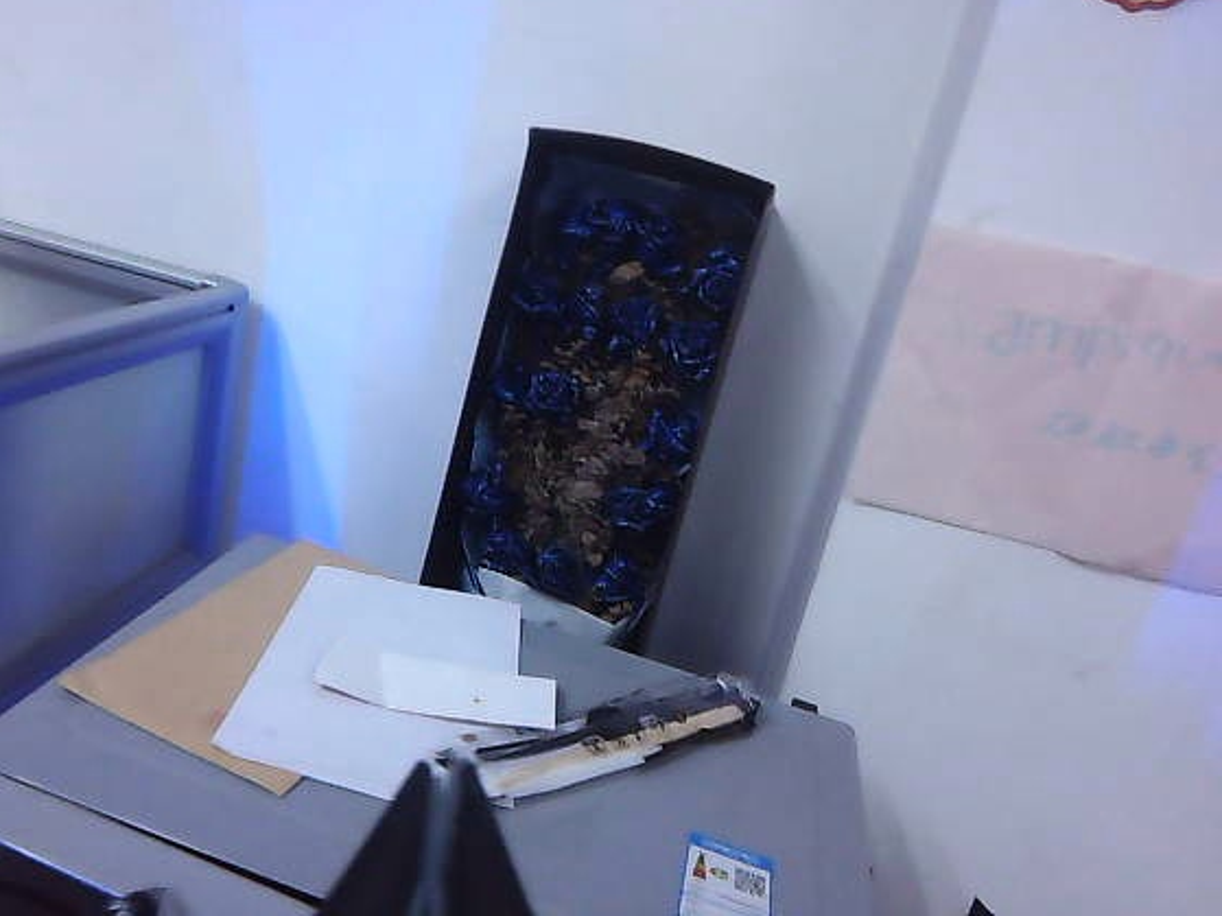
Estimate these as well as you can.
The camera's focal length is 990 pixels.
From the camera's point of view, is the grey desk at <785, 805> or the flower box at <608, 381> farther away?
It would be the flower box.
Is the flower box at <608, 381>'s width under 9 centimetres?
No.
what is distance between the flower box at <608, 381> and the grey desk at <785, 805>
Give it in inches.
Close to 15.6 inches.
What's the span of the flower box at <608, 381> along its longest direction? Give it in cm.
That's around 39.3 centimetres.
